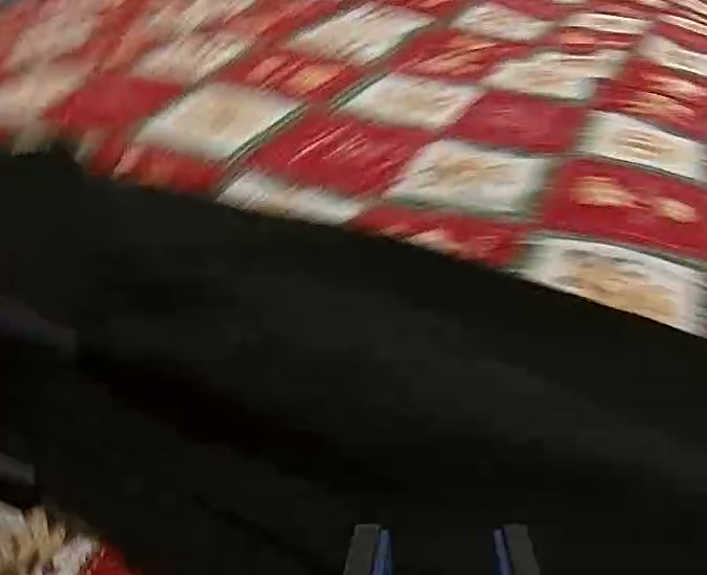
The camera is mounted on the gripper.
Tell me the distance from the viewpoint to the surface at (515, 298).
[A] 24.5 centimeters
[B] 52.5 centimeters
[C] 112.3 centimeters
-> A
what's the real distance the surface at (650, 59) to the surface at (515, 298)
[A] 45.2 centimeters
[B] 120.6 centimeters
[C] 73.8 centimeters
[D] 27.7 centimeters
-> A
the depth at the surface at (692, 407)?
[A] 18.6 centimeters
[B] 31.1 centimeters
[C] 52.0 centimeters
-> A
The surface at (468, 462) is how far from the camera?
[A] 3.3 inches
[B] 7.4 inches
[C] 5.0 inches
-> B
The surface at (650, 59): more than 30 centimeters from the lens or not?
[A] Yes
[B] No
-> A
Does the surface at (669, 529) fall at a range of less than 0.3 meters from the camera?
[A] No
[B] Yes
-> B
